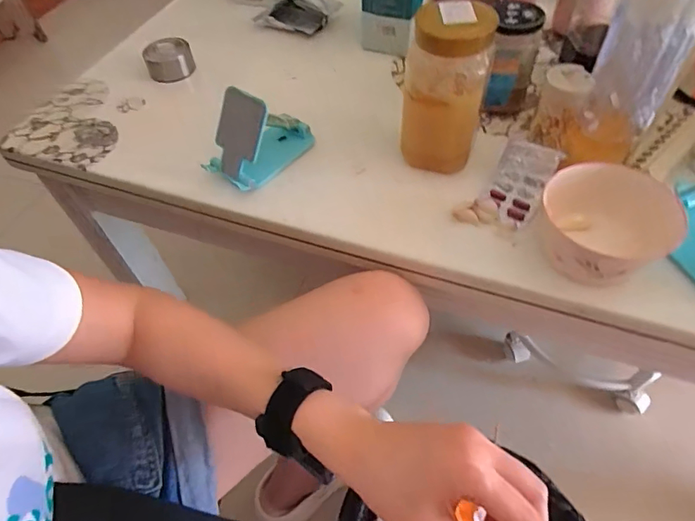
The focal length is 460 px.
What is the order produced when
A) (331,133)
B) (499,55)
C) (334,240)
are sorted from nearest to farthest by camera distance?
1. (334,240)
2. (499,55)
3. (331,133)

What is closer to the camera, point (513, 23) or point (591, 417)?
point (513, 23)

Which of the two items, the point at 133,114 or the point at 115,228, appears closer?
the point at 133,114

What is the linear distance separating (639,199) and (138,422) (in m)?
0.481

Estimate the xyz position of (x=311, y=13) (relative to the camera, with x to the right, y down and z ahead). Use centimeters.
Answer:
(-5.7, -38.6, 71.5)

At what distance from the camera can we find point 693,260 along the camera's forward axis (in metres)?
0.449

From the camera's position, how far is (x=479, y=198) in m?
0.487

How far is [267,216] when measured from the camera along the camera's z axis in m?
0.499

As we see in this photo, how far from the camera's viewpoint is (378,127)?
57.4 centimetres

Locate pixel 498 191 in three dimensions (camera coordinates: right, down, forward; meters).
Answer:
(0.161, -0.073, 0.498)

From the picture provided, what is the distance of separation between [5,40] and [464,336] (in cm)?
198.5

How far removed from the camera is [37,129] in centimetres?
60.9

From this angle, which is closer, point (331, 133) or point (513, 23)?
point (513, 23)

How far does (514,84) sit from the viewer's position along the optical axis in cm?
56.6

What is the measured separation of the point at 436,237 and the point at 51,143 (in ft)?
1.673

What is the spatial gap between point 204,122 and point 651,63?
18.70 inches

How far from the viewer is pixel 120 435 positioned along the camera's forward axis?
380 millimetres

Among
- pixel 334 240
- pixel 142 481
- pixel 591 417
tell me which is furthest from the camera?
pixel 591 417

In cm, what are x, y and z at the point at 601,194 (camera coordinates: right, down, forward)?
(23.8, -6.2, 44.2)

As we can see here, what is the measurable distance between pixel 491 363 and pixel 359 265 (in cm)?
52.2

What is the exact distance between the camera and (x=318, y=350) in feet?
1.314

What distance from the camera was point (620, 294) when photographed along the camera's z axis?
1.377ft

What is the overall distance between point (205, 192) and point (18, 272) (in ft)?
0.892
